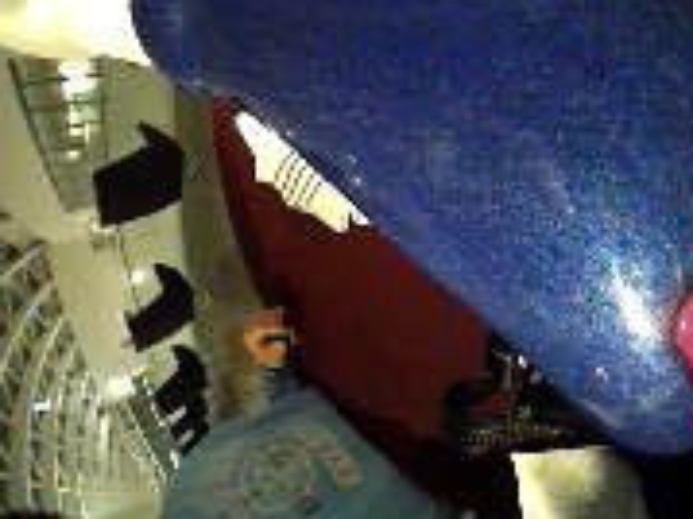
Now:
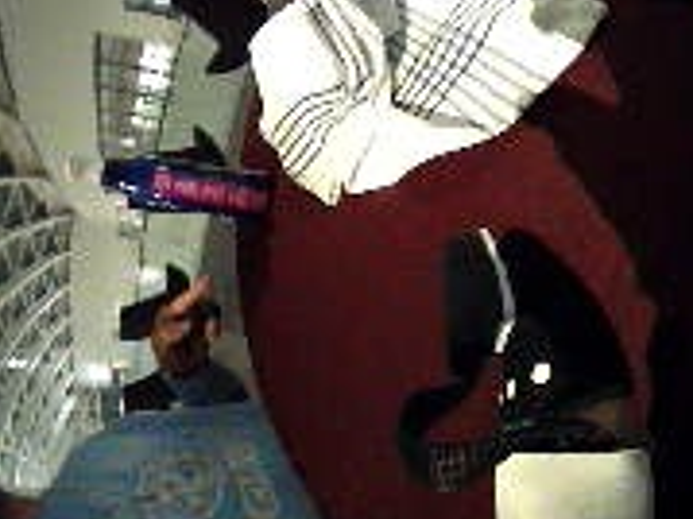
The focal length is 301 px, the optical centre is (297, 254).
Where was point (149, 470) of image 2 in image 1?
[246, 472]
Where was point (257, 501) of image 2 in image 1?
[341, 470]
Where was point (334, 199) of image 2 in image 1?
[344, 228]
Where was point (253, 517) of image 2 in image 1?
[342, 484]
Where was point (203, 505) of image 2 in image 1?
[299, 485]
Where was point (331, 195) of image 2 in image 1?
[340, 225]
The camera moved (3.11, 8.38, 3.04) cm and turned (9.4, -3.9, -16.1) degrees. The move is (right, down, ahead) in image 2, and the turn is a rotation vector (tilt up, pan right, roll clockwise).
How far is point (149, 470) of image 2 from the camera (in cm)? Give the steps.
Same point in image 1: (246, 472)
Lens distortion: too large to triangulate
Estimated depth: about 29.8 cm
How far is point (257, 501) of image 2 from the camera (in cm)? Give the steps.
Same point in image 1: (341, 470)
Lens distortion: too large to triangulate
Estimated depth: about 27.5 cm
